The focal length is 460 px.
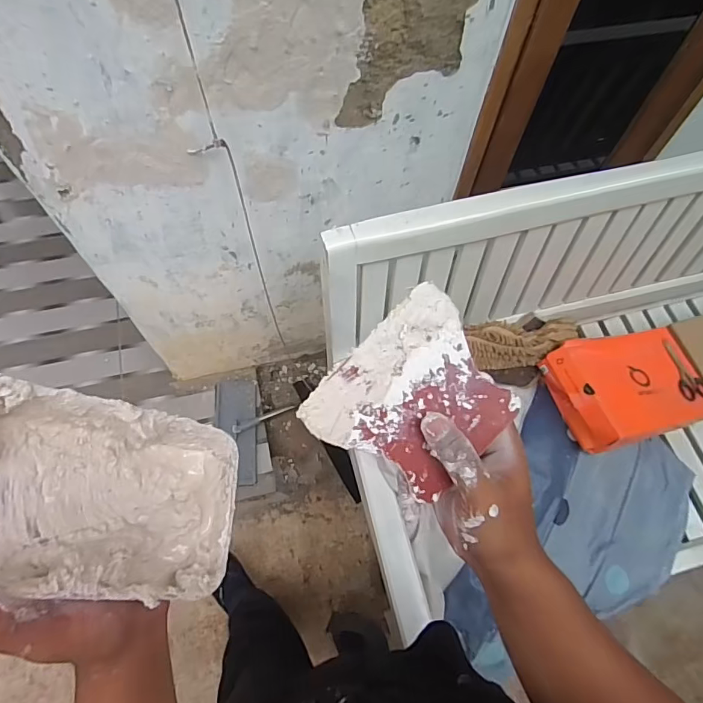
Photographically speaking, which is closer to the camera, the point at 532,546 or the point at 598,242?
the point at 532,546

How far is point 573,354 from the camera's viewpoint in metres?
0.992

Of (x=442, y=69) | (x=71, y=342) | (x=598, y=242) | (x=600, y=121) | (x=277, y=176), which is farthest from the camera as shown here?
(x=71, y=342)

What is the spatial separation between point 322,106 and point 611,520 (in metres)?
0.981

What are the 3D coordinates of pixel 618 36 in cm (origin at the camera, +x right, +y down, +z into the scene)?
(62.9, -74.2, 109.5)

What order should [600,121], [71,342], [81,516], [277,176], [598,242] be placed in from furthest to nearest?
[71,342] > [600,121] > [598,242] > [277,176] > [81,516]

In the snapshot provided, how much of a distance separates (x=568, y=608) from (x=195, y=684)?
1.291 metres

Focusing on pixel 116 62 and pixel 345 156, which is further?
pixel 345 156

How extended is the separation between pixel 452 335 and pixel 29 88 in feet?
2.200

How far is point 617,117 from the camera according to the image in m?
1.203

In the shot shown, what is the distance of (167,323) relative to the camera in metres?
1.188

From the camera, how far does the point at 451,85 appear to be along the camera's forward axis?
0.768 m

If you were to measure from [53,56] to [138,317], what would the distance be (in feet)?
2.105

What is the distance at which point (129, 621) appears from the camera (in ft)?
0.908

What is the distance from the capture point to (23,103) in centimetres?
62.7

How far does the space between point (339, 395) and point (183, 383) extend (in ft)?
4.335

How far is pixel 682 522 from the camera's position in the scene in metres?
1.045

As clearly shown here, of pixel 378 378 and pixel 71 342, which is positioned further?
pixel 71 342

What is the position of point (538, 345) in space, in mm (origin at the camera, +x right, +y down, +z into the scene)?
(411, -14, 1022)

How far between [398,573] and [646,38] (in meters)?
1.273

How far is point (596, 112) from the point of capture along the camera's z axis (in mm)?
1233

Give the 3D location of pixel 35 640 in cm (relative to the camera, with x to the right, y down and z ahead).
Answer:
(-16.0, 14.6, 23.5)

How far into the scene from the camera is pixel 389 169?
0.899 m
